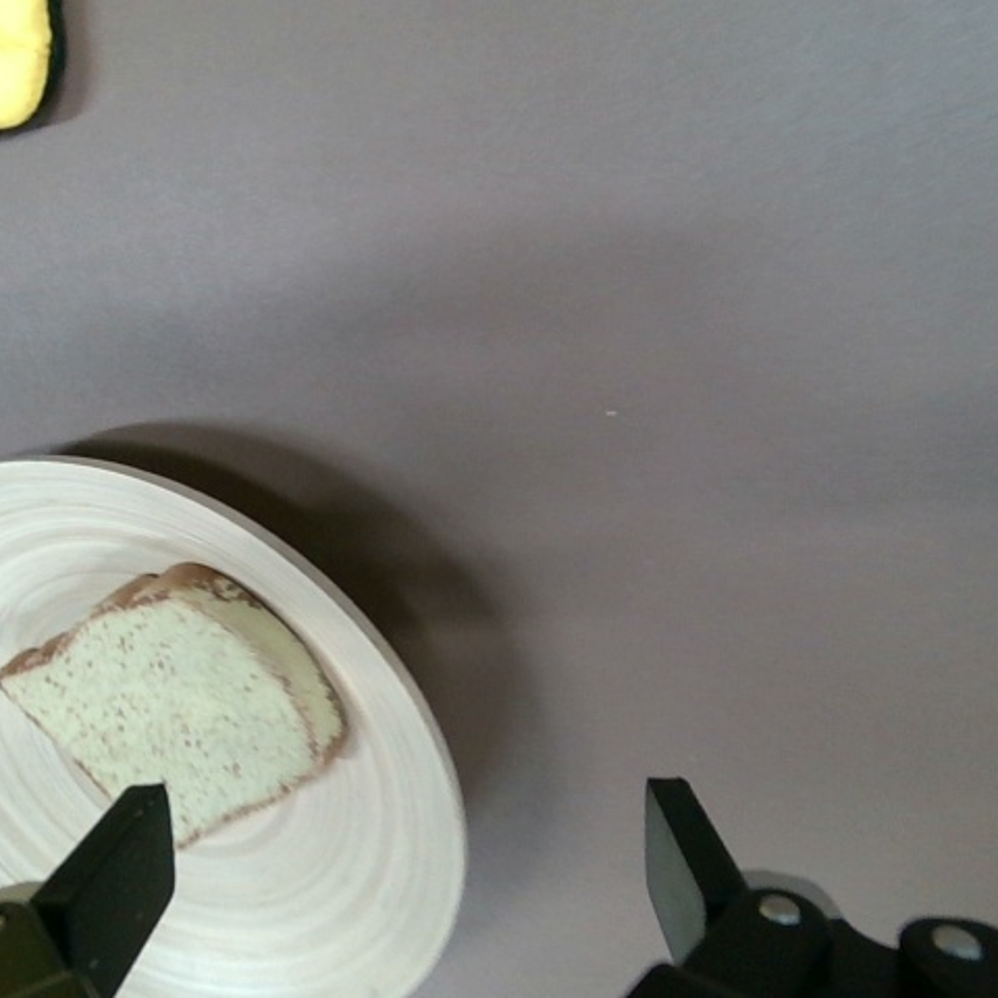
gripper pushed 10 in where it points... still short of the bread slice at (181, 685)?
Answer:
No
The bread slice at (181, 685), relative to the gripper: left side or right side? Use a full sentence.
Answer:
From the hand's current position, the bread slice at (181, 685) is to the left.
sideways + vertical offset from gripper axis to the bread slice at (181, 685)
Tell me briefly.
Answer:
It's 4.0 in to the left and 1.3 in down.
